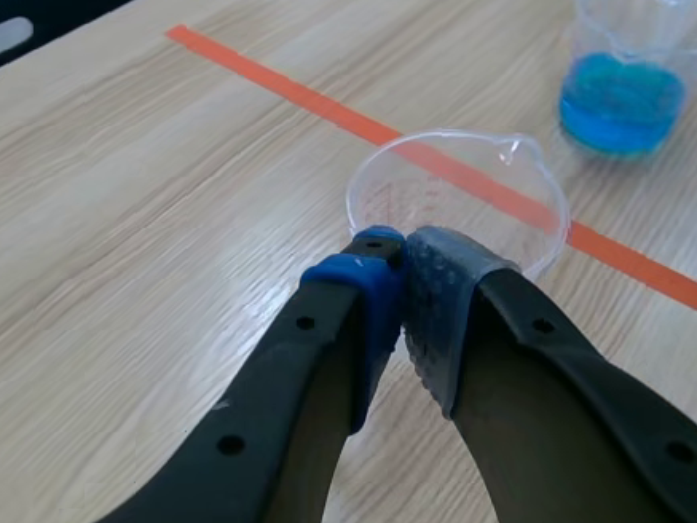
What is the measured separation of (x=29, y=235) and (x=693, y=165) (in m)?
0.42

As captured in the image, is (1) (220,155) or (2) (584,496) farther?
(1) (220,155)

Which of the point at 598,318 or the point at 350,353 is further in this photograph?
the point at 598,318

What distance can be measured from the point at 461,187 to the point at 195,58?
0.28 m

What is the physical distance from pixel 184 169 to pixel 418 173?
17.5cm

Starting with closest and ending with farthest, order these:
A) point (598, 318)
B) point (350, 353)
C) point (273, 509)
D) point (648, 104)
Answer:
point (273, 509), point (350, 353), point (598, 318), point (648, 104)

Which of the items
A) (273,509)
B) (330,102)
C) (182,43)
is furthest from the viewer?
(182,43)

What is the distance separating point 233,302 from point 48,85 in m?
0.26

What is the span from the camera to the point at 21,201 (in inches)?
15.13

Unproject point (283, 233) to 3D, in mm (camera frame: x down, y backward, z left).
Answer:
(-16, -371, 39)

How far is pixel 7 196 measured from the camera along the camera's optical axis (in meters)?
0.39

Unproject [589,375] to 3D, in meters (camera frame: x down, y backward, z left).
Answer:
(0.012, -0.064, -0.024)

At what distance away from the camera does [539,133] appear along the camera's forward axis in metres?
0.44

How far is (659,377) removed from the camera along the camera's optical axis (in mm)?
313

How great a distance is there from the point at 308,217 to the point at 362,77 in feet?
0.50

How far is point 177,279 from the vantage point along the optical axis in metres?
0.35

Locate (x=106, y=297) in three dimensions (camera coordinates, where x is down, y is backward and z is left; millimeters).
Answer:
(19, -339, 131)

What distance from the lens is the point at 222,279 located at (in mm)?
347

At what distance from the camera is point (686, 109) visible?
1.502 ft

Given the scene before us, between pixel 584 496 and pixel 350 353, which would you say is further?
pixel 350 353

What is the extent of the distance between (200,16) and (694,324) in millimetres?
439

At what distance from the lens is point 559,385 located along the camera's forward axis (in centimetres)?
6.5

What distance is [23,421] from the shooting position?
0.954 feet
